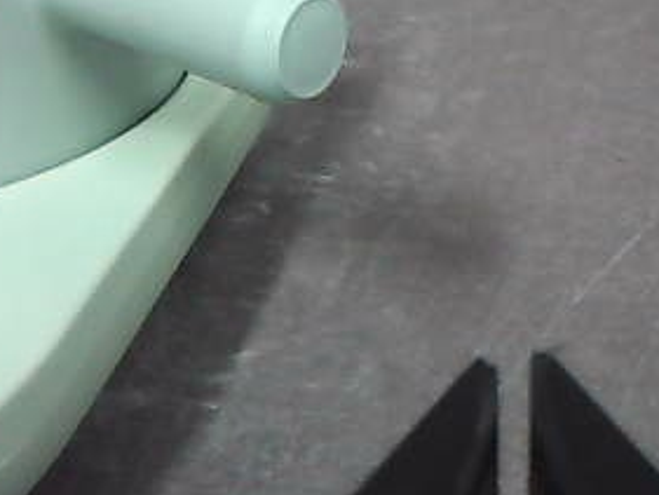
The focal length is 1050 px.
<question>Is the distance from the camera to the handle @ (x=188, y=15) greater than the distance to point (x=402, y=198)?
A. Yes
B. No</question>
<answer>B. No</answer>
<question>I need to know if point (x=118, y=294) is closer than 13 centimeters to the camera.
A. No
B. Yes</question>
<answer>A. No</answer>
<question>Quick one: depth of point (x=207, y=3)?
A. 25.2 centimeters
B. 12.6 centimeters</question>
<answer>A. 25.2 centimeters</answer>
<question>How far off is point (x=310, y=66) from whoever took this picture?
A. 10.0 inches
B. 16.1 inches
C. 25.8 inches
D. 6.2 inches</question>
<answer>A. 10.0 inches</answer>
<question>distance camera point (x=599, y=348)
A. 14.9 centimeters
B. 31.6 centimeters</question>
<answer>B. 31.6 centimeters</answer>
